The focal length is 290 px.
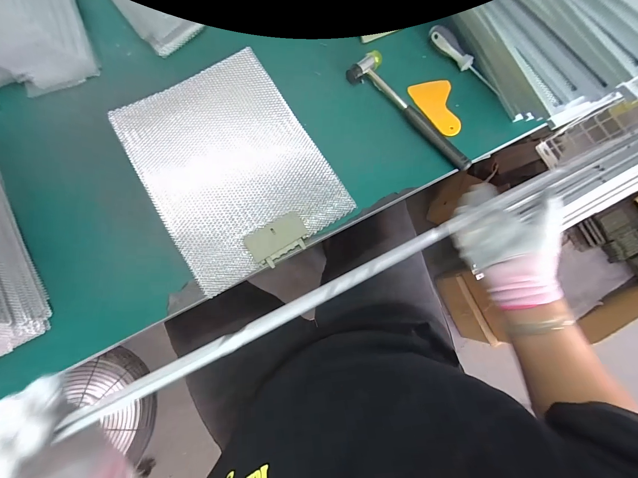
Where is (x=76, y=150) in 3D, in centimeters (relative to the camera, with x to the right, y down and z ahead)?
(-40.3, -14.7, 48.2)

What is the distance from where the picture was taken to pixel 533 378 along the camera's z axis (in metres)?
0.36

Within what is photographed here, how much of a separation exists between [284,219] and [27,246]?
37.1 centimetres

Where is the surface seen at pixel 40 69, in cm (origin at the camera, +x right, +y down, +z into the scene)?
(-41.6, -25.4, 43.4)

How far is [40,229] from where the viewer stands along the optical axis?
43.4 centimetres

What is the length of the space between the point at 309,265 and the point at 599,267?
36.26 inches

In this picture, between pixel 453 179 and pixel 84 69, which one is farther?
pixel 453 179

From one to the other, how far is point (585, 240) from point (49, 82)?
1.31 m

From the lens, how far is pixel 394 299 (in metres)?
0.55

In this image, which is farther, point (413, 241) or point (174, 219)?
point (174, 219)

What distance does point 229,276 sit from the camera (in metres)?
0.41

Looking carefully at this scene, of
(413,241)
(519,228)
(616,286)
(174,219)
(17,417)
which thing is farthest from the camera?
(616,286)

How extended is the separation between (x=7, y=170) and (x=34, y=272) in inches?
6.80

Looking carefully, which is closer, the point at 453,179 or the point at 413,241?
the point at 413,241

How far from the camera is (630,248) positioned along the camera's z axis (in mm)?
841

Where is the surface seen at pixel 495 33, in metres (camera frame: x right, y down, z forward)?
(0.255, -0.297, 0.421)

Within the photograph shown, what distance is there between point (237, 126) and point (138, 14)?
0.23 metres

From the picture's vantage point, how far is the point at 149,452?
3.343 feet

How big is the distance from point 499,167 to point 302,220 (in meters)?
0.93

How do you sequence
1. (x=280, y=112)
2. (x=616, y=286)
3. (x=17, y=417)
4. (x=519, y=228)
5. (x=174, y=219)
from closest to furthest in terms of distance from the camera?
1. (x=17, y=417)
2. (x=519, y=228)
3. (x=174, y=219)
4. (x=280, y=112)
5. (x=616, y=286)

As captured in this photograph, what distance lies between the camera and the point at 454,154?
0.45 metres

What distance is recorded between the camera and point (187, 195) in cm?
43.2

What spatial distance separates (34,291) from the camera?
395 mm
